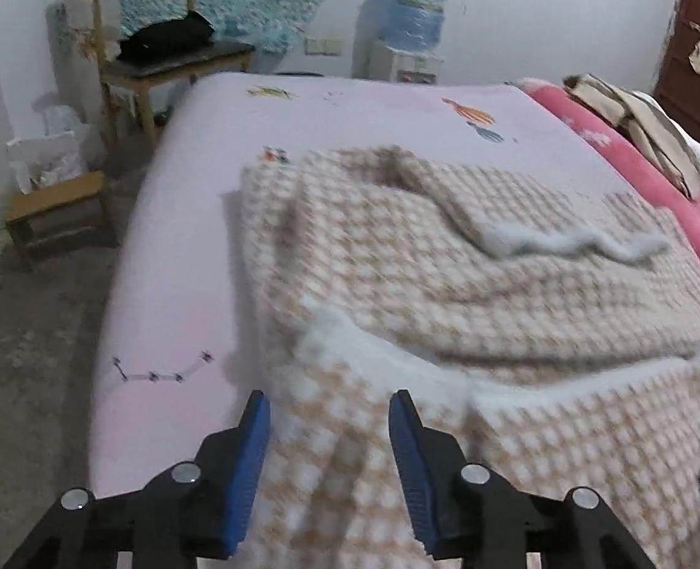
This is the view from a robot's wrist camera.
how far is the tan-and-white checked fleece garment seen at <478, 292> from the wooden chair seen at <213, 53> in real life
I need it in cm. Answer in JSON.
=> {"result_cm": 104.2}
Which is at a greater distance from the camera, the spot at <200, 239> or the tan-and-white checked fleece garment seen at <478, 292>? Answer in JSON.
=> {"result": "spot at <200, 239>"}
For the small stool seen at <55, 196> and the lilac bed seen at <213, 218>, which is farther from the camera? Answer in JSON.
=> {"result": "small stool"}
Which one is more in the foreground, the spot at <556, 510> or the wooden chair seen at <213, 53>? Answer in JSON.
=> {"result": "spot at <556, 510>"}
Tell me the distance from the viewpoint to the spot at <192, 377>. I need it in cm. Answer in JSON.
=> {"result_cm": 16.4}
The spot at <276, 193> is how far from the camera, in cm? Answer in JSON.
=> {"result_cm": 22.2}
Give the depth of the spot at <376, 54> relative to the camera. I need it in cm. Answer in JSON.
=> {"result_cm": 152.6}
